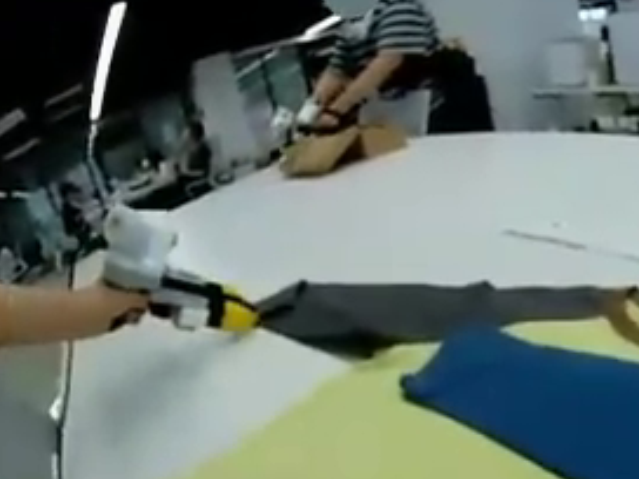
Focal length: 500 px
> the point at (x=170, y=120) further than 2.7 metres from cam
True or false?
True.
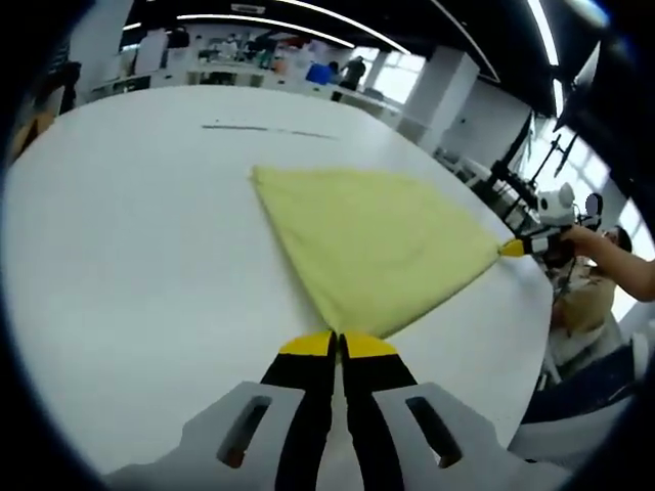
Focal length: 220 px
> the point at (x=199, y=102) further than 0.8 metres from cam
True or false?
False.
